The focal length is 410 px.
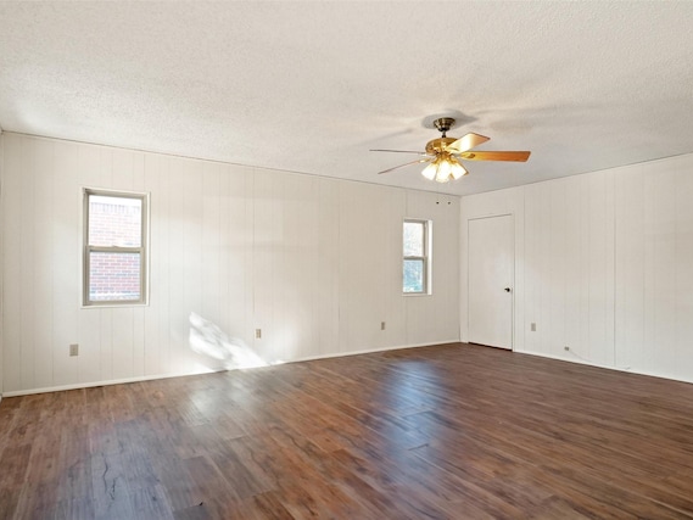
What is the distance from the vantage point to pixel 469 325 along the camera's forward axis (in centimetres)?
696

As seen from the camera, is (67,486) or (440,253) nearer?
(67,486)

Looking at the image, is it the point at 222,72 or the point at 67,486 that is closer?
the point at 67,486

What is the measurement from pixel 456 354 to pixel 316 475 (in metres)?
3.95

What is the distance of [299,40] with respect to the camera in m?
2.32

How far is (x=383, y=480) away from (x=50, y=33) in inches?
122

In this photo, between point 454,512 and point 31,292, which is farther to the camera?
point 31,292

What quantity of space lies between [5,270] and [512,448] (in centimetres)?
463

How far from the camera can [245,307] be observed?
16.6ft

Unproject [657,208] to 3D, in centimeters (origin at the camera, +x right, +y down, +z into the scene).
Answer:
(361, -59, 482)

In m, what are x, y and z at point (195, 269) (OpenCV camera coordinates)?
(-1.77, 0.12, 4.75)

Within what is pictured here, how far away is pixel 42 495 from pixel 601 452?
10.9 feet

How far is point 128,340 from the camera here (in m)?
4.35

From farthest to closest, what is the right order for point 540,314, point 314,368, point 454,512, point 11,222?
point 540,314, point 314,368, point 11,222, point 454,512

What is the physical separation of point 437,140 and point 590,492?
8.53 ft

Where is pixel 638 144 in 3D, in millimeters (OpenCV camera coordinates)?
(2977, -1178, 4225)

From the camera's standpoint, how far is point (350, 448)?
8.96 feet

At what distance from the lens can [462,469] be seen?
246cm

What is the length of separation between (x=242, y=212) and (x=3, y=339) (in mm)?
2684

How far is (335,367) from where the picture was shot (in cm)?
508

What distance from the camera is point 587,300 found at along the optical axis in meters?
5.44

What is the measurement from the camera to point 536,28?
219 cm

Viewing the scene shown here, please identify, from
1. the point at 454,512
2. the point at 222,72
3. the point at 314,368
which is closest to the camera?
the point at 454,512
